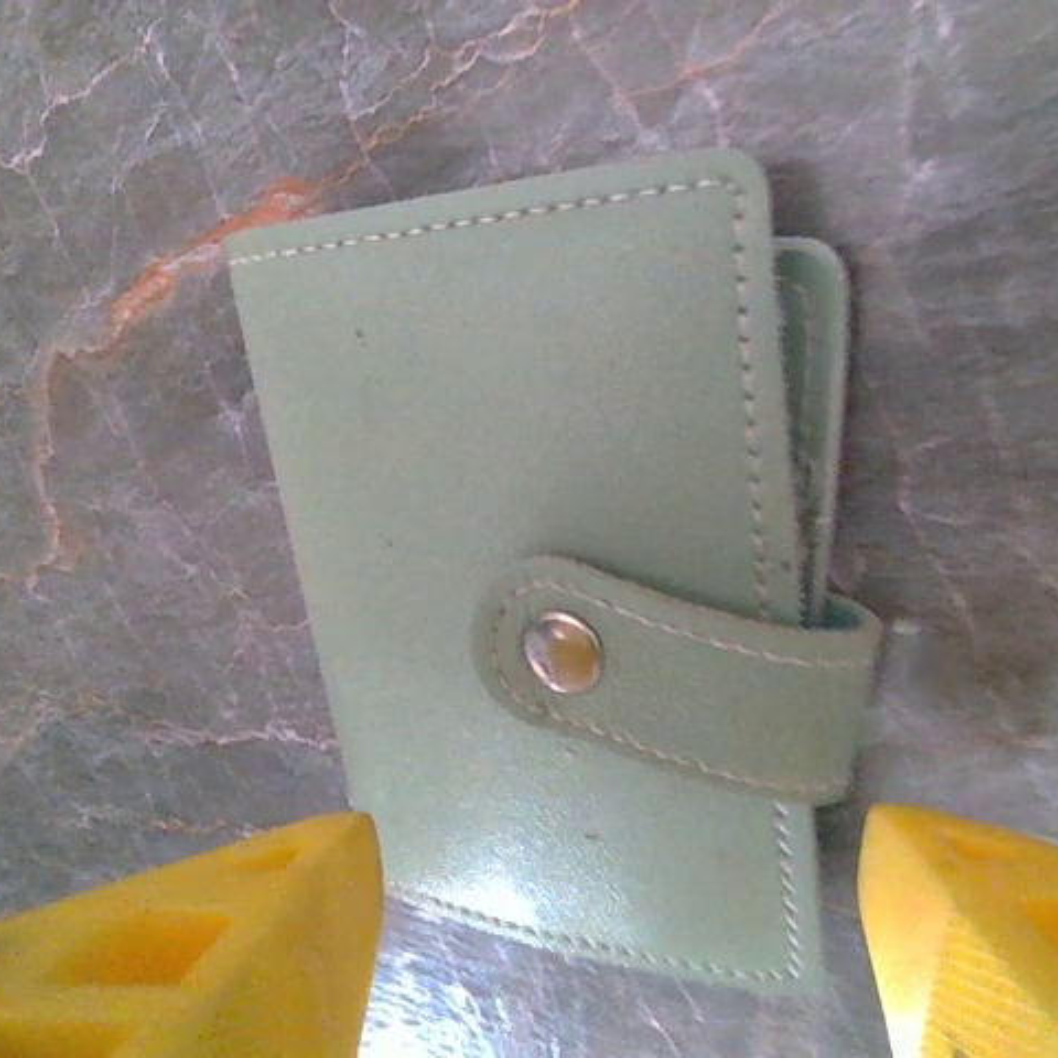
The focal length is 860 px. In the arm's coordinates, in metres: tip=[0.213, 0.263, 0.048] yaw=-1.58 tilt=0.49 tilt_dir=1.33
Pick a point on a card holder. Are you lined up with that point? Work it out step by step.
Card holder: at (541, 554)
Where the gripper would land: (662, 783)
Gap right in the picture ~ -0.017 m
Gap up in the picture ~ 0.026 m
Picture right, in the arm's axes = (cos(yaw), sin(yaw)) = (cos(-1.58), sin(-1.58)) = (-0.009, -1.000)
Picture up, in the arm's axes = (-sin(yaw), cos(yaw)) = (1.000, -0.009)
Move = gap right * picture right + gap up * picture up = -0.017 * (-0.009, -1.000) + 0.026 * (1.000, -0.009) = (0.026, 0.017) m
Target = tip + move = (0.213, 0.263) + (0.026, 0.017) = (0.239, 0.280) m
Distance to move = sqrt(0.026**2 + 0.017**2) = 0.031 m
Lined up (within 0.02 m)? 0.031 >= 0.02, so no
